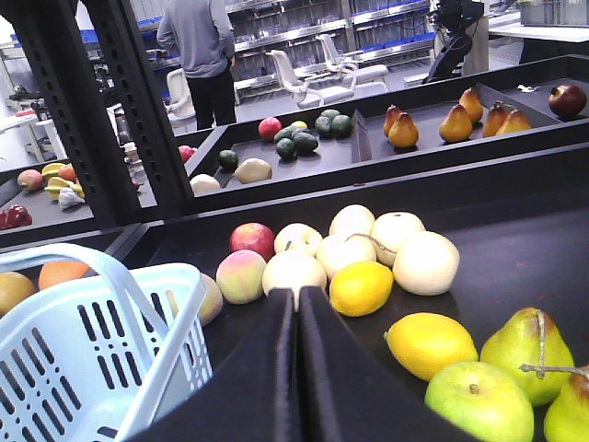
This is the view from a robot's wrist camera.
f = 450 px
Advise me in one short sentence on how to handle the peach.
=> Grip it gently around its sides so that its soft flesh doesn't bruise.
Are the camera and the lemon at (361, 288) less than 0.39 m apart? Answer yes or no.
=> no
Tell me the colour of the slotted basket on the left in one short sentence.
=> The basket is a pale bluish white.
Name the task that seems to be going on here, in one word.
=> Sorting
